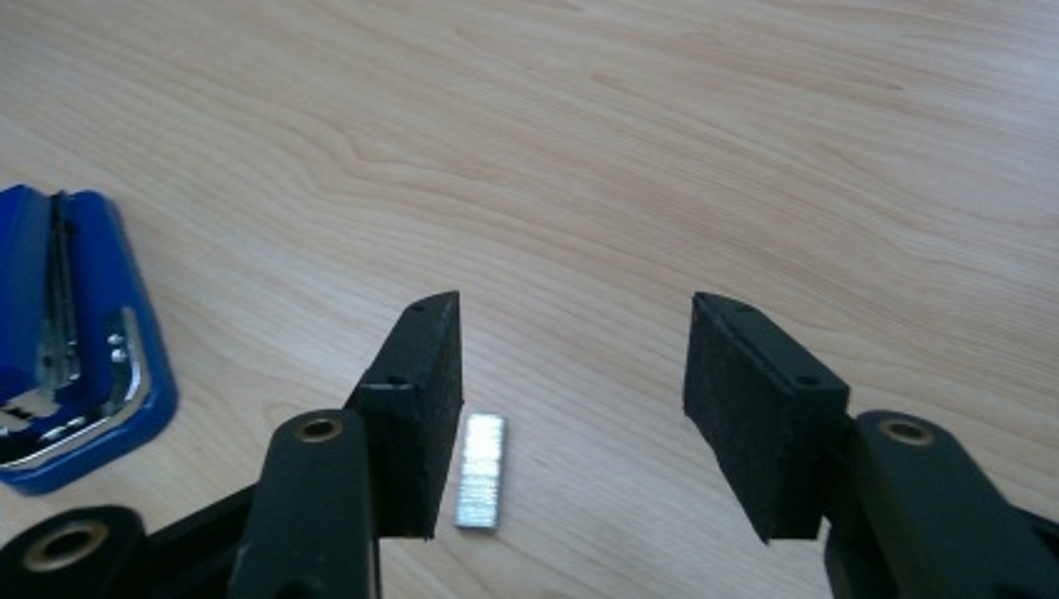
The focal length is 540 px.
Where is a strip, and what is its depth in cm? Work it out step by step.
Position in the image: (483, 472)
Endpoints: (475, 527), (485, 415)
Apparent size = √((485 − 475)² + (527 − 415)²) = 112 px
Physical size ≈ 3.4 cm
Distance from the camera = focal length × physical size / apparent size = 540 × 3.4 / 112 = 16.4 cm
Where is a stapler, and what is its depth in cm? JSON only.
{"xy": [61, 363], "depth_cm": 18.3}
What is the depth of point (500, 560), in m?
0.163
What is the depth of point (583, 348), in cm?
20.0
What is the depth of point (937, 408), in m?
0.179
